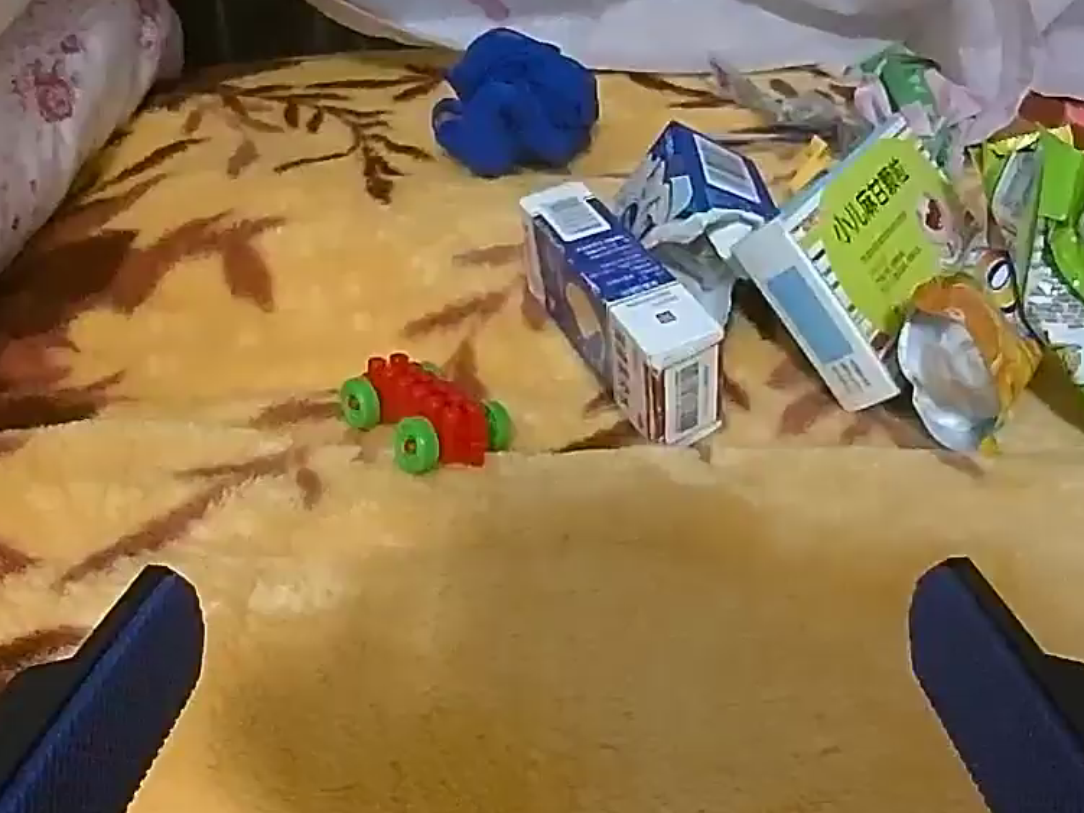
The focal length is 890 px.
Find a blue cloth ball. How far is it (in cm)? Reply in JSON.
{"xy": [520, 103], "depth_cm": 48.2}
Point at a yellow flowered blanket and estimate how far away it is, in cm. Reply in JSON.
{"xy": [556, 695], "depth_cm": 21.7}
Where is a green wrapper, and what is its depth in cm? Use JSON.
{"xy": [1061, 276], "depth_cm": 32.5}
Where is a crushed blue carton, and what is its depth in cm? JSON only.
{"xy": [700, 189], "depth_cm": 36.7}
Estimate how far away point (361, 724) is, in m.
0.208
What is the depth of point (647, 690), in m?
0.218
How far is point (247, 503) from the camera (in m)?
0.284
